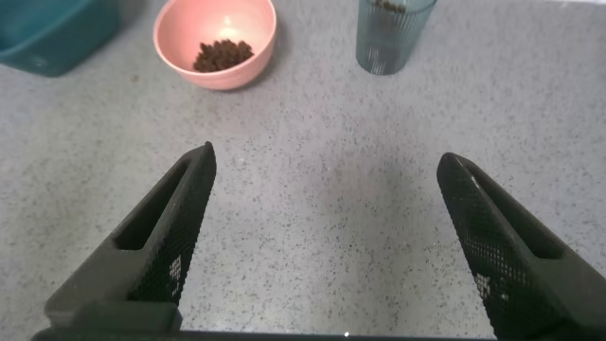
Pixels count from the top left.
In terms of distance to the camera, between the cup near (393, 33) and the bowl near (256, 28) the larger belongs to the bowl.
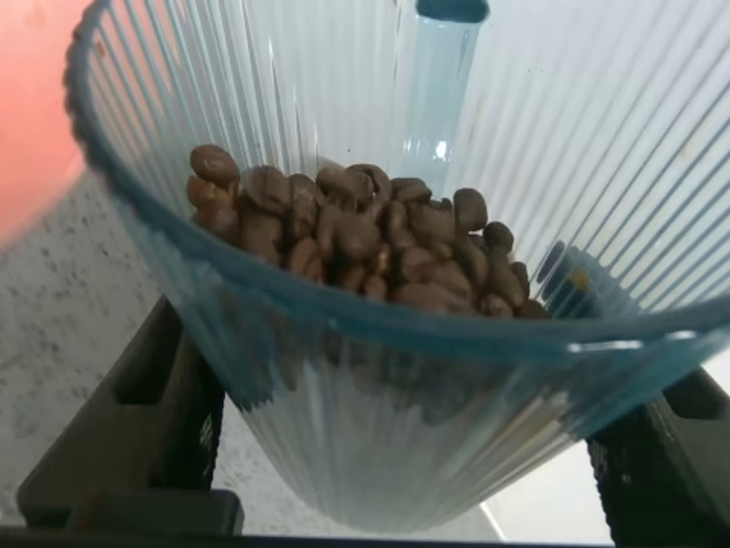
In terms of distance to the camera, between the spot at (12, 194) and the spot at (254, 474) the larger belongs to the spot at (254, 474).
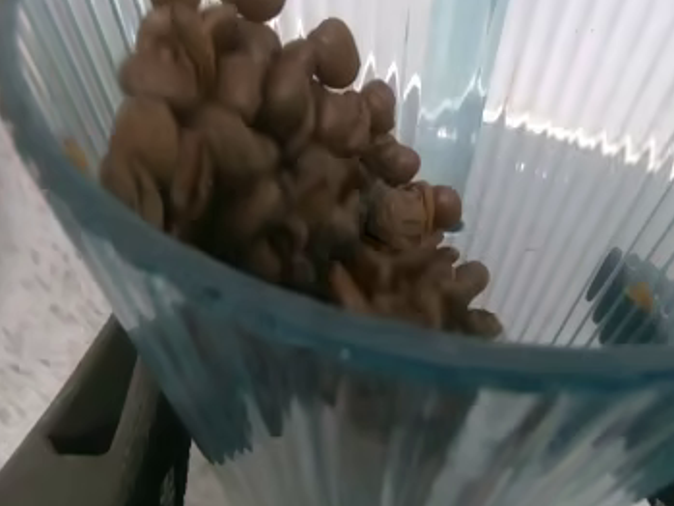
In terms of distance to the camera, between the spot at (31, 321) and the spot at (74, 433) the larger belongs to the spot at (31, 321).
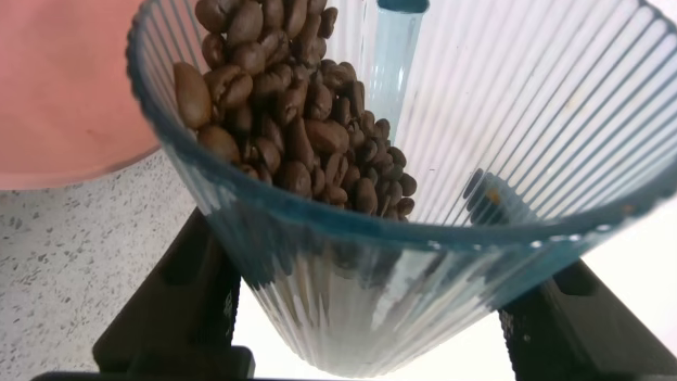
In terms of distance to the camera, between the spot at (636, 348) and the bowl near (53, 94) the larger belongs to the bowl near (53, 94).
